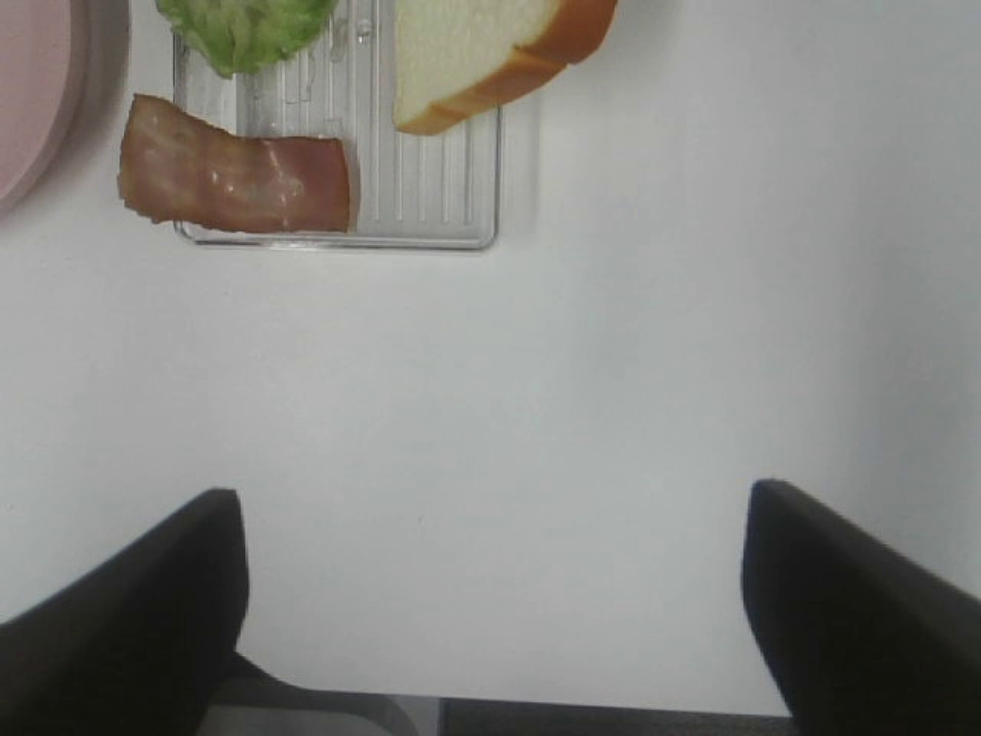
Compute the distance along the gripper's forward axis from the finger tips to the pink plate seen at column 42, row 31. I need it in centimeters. 27.8 cm
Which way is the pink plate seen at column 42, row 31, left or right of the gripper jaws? left
